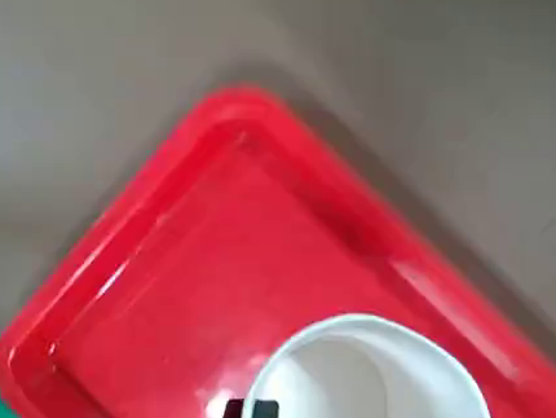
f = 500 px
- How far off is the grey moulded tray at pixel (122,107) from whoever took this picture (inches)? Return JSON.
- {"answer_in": null}
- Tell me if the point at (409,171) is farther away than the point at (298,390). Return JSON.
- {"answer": true}
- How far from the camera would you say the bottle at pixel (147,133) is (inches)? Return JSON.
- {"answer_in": null}
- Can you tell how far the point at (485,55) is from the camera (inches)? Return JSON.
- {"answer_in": 12}
